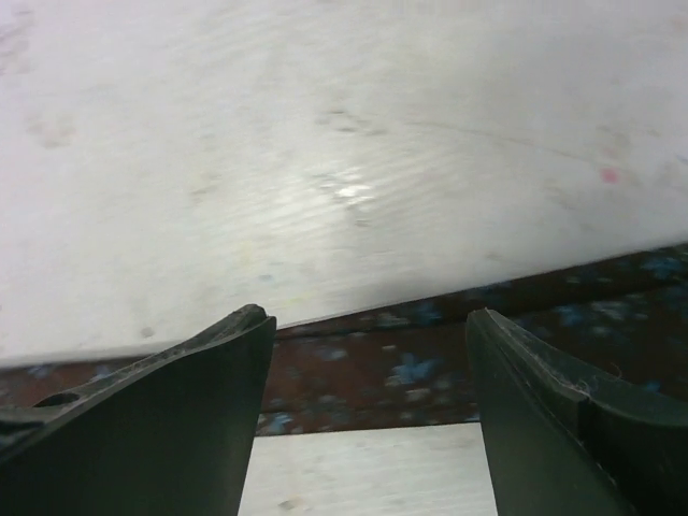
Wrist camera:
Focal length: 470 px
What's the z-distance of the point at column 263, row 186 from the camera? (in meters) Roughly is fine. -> 0.21 meters
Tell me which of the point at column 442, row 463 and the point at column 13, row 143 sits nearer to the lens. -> the point at column 442, row 463
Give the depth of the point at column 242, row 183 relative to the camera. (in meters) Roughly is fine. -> 0.21 meters
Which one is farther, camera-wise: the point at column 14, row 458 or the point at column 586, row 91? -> the point at column 586, row 91
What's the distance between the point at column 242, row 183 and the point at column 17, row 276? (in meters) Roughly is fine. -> 0.14 meters
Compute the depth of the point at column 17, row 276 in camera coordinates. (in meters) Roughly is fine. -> 0.26 meters
